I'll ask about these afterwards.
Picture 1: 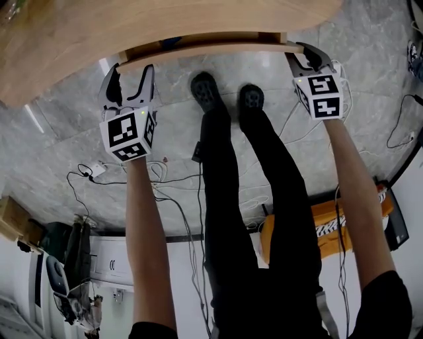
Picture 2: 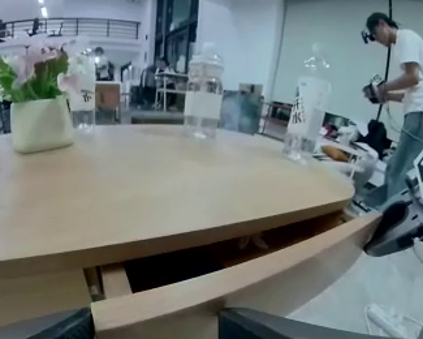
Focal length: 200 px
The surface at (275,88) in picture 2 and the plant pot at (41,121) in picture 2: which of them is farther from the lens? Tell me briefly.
The surface at (275,88) in picture 2 lies farther out.

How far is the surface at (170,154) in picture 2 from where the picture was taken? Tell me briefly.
Around 0.280 meters.

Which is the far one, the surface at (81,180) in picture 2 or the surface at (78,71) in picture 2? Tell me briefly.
It's the surface at (78,71) in picture 2.

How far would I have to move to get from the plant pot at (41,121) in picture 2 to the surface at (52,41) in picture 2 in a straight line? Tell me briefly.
Roughly 0.137 meters in a straight line.

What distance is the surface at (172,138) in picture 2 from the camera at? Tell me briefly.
The depth is 0.399 meters.

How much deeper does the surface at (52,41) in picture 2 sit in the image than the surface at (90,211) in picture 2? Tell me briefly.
I'd say 0.113 meters.

